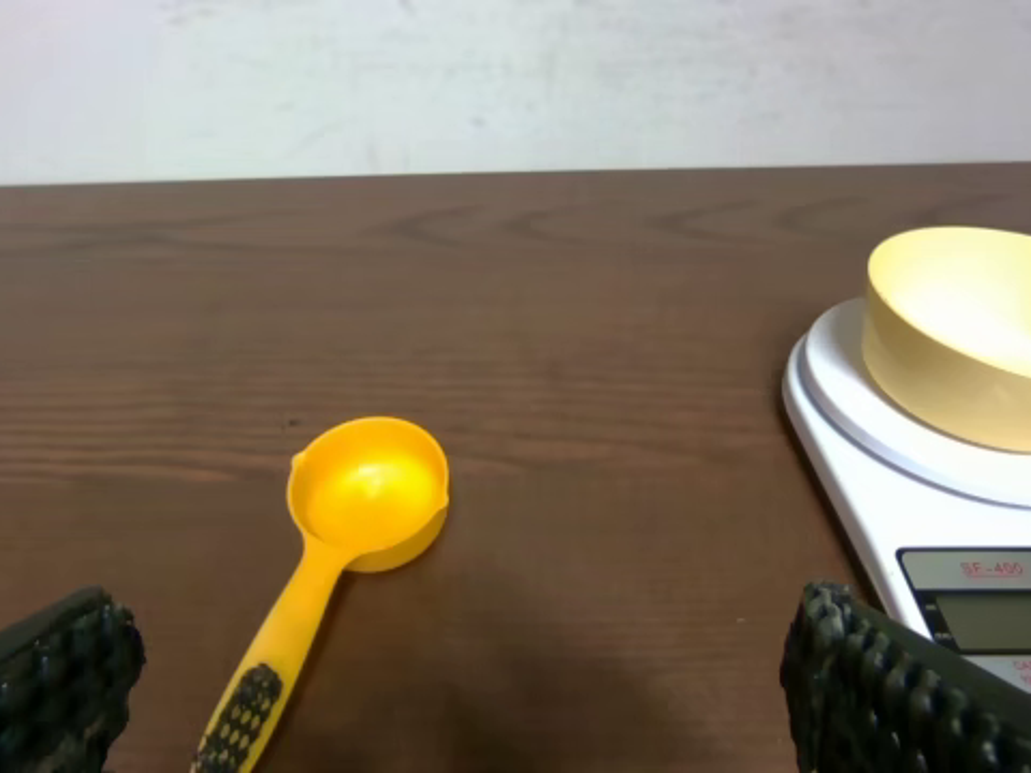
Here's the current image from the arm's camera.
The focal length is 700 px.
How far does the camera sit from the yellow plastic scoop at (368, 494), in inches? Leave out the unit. 12
